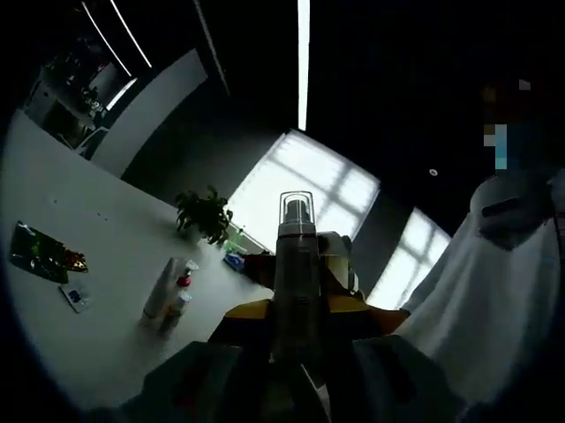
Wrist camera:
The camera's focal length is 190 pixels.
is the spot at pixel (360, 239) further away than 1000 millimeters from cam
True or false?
True.
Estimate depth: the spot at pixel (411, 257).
~232.6 centimeters.
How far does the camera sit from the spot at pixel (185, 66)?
~192.4 centimeters.
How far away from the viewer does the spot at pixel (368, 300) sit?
~221.7 centimeters.
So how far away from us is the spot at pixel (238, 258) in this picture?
~119.4 centimeters.
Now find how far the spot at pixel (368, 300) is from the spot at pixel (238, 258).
~202.4 centimeters.
